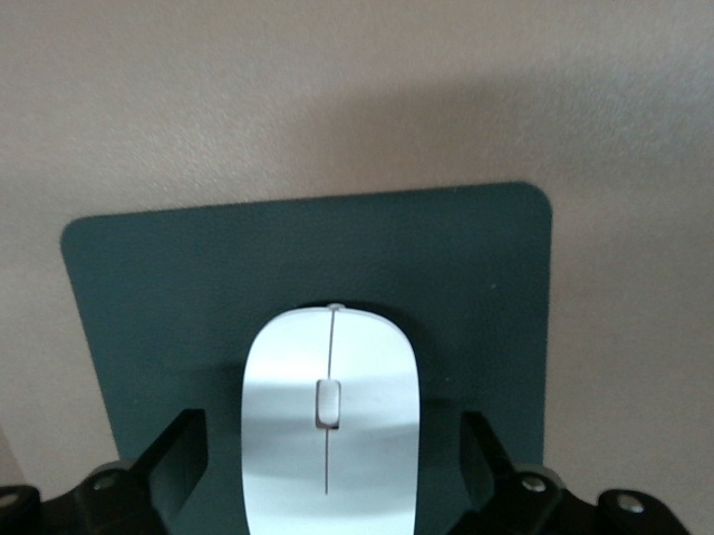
**Question:** Report the depth value at pixel column 86, row 310. (Unit: cm)
**Answer:** 15.4 centimeters

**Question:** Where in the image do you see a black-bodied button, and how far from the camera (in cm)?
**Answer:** I don't see a black-bodied button.

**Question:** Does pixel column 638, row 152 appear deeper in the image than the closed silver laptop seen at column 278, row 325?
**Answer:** This photo doesn't show any closed silver laptop.

**Question:** Tell me how far it is between pixel column 576, row 387 and pixel column 508, row 221. (Unit: cm)
**Answer:** 6.5 centimeters

